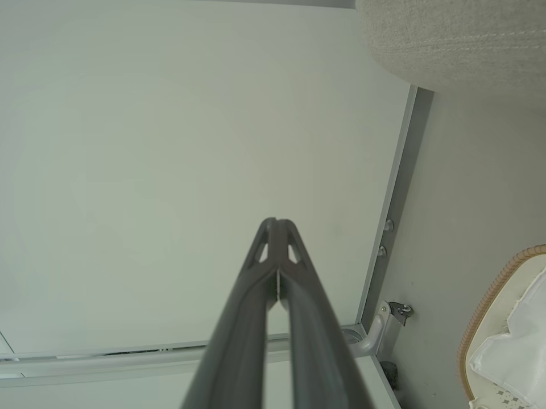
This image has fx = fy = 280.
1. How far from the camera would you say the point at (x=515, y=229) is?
0.487 metres.
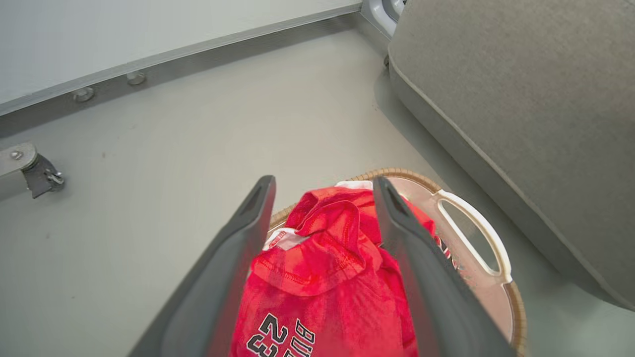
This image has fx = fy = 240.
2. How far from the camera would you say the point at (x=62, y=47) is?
0.352 metres.
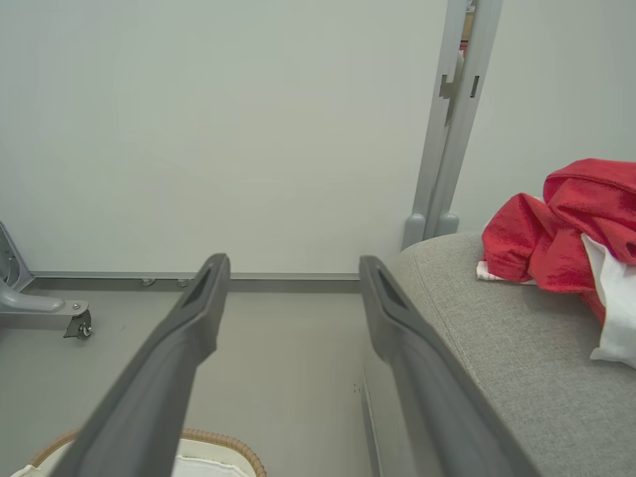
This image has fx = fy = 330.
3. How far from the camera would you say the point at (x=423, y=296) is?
0.362 metres.
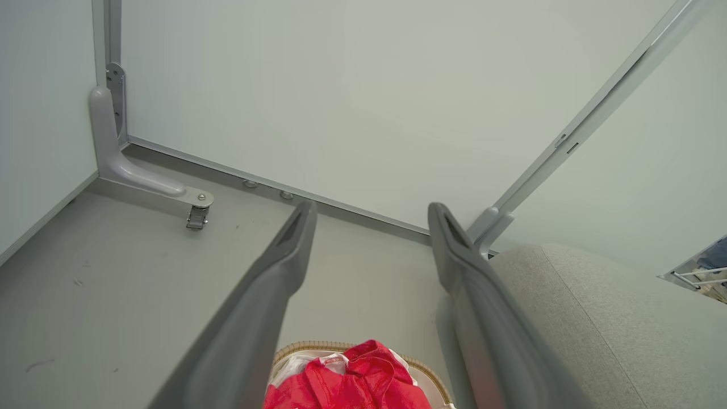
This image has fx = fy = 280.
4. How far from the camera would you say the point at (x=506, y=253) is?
0.593 metres.
